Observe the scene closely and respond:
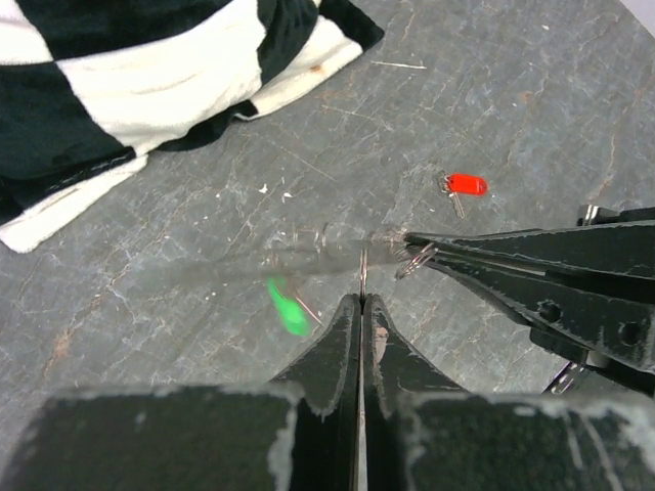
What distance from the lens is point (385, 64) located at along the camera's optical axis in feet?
1.733

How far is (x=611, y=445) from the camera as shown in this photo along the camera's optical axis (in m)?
0.029

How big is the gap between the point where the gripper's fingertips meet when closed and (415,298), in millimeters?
320

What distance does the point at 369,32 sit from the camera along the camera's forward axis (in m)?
0.524

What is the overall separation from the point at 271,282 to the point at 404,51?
327 mm

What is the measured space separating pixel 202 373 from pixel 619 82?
63.8 cm

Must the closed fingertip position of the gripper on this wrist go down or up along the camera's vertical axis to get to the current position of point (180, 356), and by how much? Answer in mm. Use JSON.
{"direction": "down", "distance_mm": 83}

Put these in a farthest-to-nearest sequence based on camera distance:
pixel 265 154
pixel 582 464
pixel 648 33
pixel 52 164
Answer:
pixel 648 33 > pixel 265 154 > pixel 52 164 > pixel 582 464

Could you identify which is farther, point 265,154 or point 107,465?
point 265,154

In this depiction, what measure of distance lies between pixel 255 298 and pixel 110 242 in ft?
0.477

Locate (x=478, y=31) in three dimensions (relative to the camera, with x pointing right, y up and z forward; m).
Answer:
(0.198, 0.281, 0.561)

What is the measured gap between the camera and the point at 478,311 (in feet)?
1.510

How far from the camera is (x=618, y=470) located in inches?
1.11

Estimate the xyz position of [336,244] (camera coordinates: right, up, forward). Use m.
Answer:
(0.010, 0.001, 0.462)

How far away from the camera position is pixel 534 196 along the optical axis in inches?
19.91

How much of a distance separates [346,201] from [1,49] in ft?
0.982

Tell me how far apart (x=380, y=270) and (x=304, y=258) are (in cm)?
7.9

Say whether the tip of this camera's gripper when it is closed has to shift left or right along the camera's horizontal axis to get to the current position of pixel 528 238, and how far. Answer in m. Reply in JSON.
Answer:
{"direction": "right", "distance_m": 0.072}

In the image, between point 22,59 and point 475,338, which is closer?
point 22,59

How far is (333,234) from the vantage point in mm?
464

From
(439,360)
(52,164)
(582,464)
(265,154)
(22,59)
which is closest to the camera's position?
(582,464)

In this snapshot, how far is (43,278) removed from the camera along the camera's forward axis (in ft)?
1.384

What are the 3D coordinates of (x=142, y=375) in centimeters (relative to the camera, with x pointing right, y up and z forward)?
(-16.3, -11.6, 40.9)

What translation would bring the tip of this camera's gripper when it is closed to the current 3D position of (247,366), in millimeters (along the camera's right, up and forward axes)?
(-86, -94, 272)

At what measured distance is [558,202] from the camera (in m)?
0.508

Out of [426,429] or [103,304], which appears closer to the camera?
[426,429]

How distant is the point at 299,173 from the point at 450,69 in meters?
0.241
